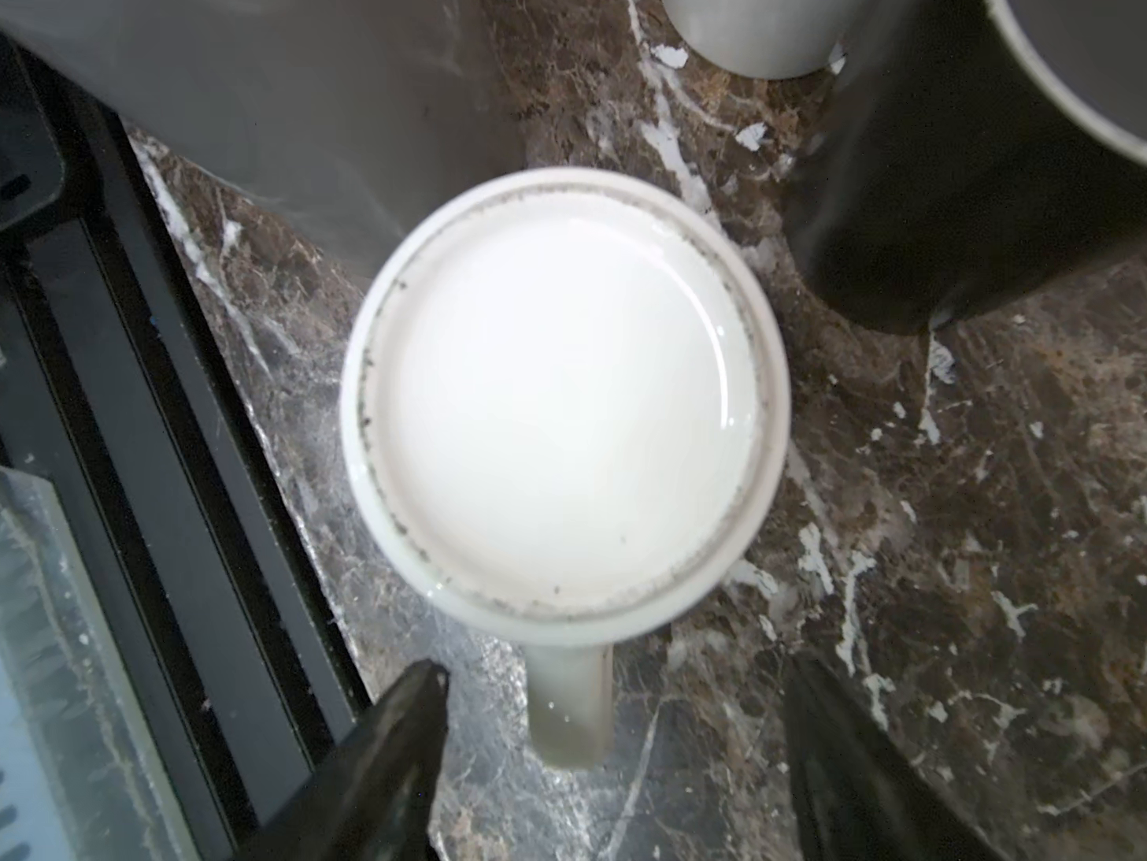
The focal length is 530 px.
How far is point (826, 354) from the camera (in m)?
0.172
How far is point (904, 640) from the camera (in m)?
0.162
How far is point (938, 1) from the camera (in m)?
0.090
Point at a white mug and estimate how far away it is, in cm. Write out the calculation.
Location: (568, 399)
Endpoints: (431, 602), (697, 214)
Apparent size = √((697 - 431)² + (602 - 214)²) = 470 px
Actual size ≈ 7.6 cm
Depth = focal length · actual size / apparent size = 530 · 7.6 / 470 = 8.6 cm
